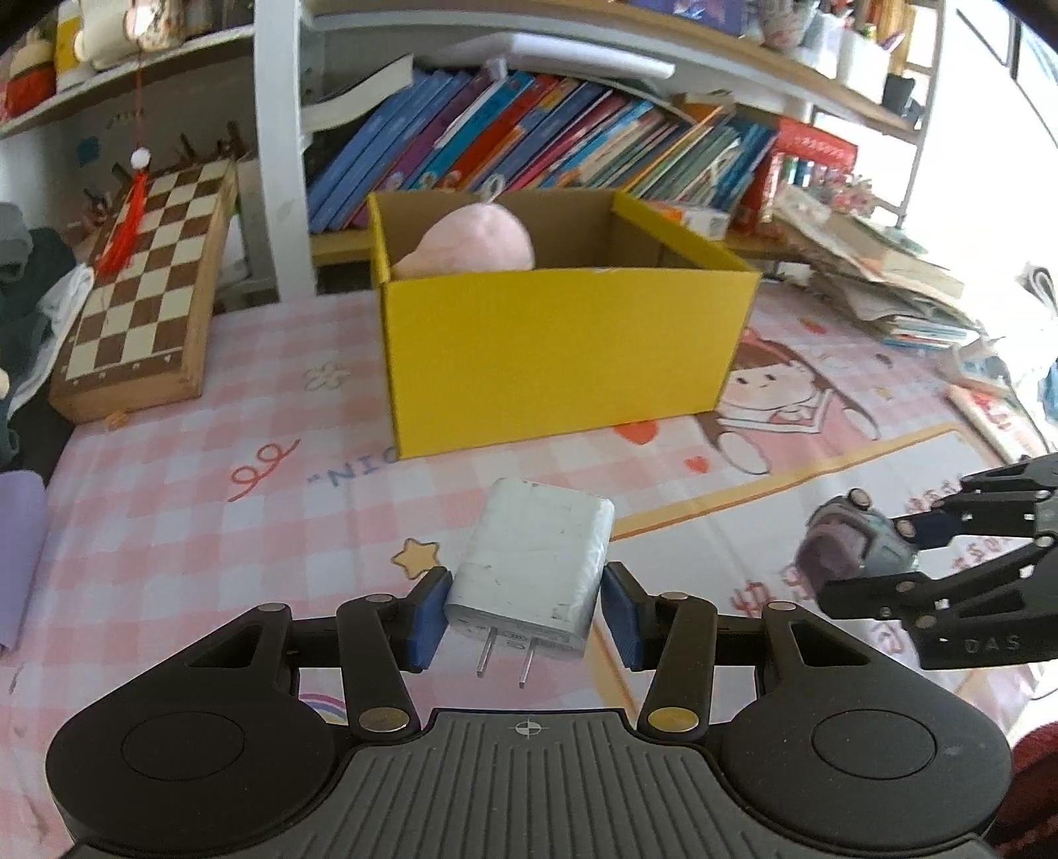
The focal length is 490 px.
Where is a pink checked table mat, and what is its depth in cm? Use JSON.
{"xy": [199, 503], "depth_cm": 25.7}
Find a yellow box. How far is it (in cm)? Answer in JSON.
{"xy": [561, 357], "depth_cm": 28.3}
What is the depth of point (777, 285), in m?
0.62
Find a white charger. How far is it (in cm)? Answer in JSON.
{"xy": [531, 569], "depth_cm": 13.5}
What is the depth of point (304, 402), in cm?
33.5
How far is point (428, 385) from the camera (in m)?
0.27
